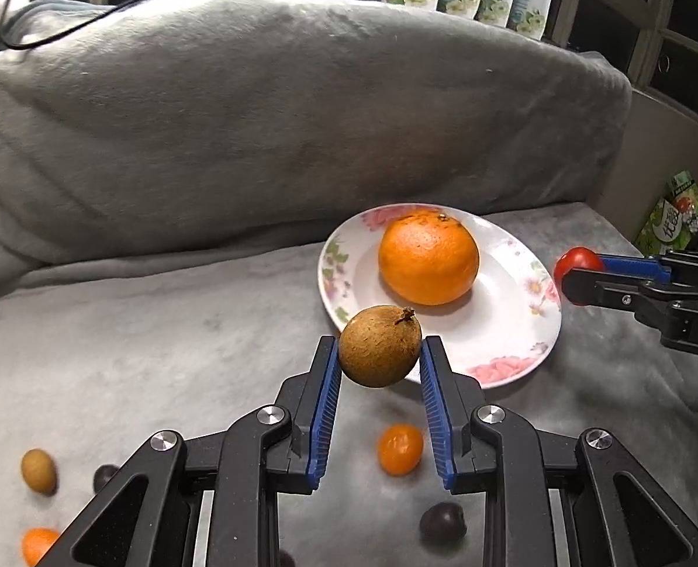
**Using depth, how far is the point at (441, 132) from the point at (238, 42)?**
174 mm.

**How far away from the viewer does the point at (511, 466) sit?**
61 mm.

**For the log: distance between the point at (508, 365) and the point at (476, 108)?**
210 mm.

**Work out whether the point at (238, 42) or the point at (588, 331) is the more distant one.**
The point at (588, 331).

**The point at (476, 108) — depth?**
265 mm.

